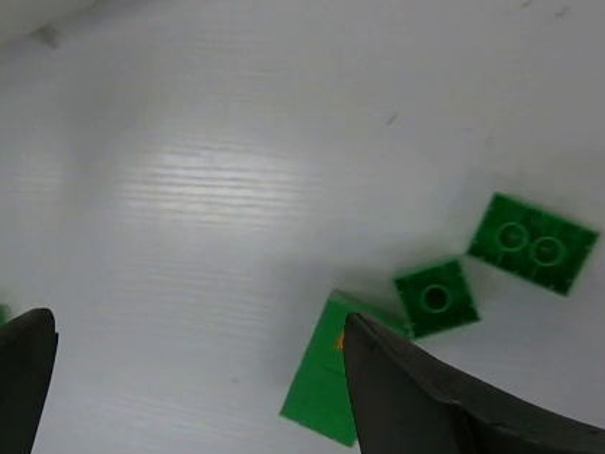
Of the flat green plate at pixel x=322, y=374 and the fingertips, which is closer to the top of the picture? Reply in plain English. The fingertips are closer to the top edge than the flat green plate at pixel x=322, y=374.
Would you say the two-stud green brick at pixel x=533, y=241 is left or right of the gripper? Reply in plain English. Aligning the TCP with the two-stud green brick at pixel x=533, y=241 requires a shift to the right.
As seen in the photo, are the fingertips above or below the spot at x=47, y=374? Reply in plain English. In the photo, the fingertips are above the spot at x=47, y=374.
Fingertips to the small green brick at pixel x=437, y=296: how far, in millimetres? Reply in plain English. The straight-line distance between the gripper tips and the small green brick at pixel x=437, y=296 is 159 mm.
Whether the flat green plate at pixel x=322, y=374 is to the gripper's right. Yes
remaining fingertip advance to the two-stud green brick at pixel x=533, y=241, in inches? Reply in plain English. The remaining forward travel before the fingers are even with the two-stud green brick at pixel x=533, y=241 is 3.4 in.
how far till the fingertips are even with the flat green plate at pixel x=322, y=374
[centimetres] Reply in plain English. The forward offset of the flat green plate at pixel x=322, y=374 from the gripper's fingertips along the approach axis is 4.9 cm.
